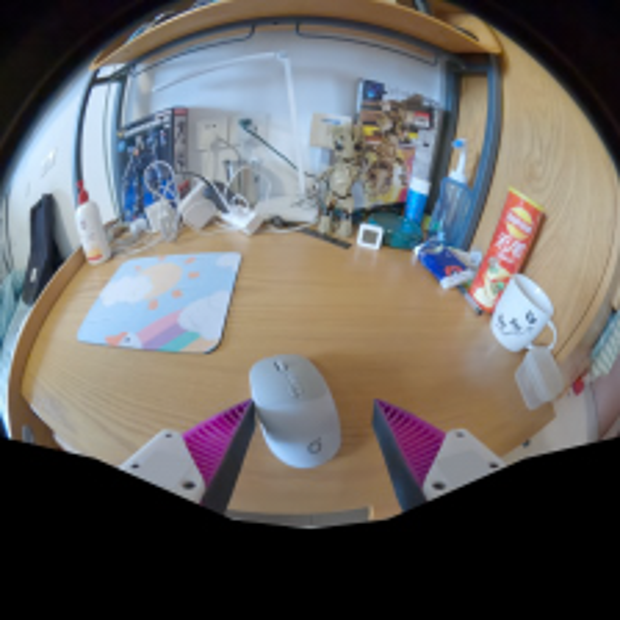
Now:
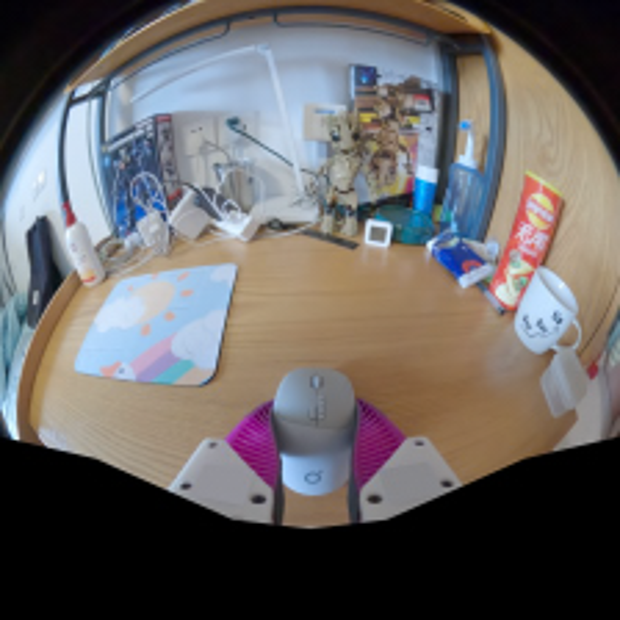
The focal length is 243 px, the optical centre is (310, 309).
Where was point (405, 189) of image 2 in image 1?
[398, 198]
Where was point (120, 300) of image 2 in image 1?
[127, 278]
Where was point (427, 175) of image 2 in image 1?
[420, 187]
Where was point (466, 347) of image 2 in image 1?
[443, 338]
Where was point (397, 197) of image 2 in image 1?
[390, 206]
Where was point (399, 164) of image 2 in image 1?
[395, 175]
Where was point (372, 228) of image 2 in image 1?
[365, 231]
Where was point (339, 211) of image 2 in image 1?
[336, 214]
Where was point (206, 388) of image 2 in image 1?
[211, 356]
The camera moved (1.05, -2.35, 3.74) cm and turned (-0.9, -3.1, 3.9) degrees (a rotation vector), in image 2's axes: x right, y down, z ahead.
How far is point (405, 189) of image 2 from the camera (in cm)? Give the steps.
Match in image 1: (398, 198)
Lens distortion: too large to triangulate
Estimated depth: about 46.5 cm
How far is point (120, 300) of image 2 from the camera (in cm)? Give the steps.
Match in image 1: (127, 278)
Lens distortion: too large to triangulate
Estimated depth: about 31.3 cm
